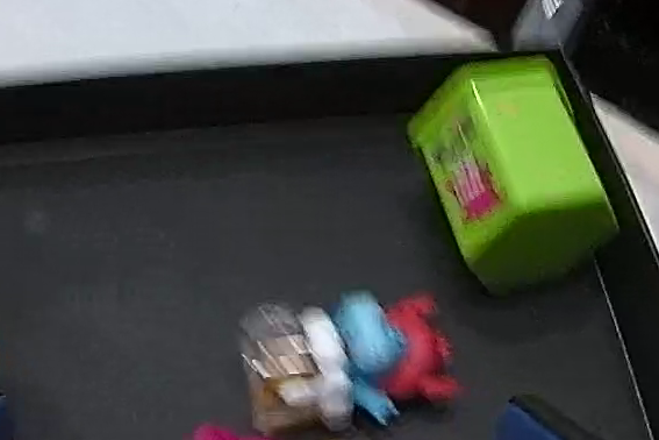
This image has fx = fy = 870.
To blur out the part of the tray at 97,228 for privacy, which half of the image can stay sharp, right or left? right
If you had to point to where the tray at 97,228 isn't, would you point left or right of centre? right
